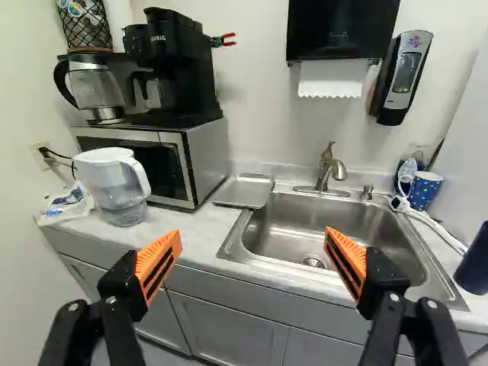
If the image is turned a quarter turn clockwise, does the black paper towel dispenser end up lower or higher than the blue patterned cup? Format: JSON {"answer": "higher"}
If you tore the picture into two strips with a vertical tear separating the black paper towel dispenser from the blue patterned cup, which strip would the black paper towel dispenser be on, the left or right strip? Format: JSON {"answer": "left"}
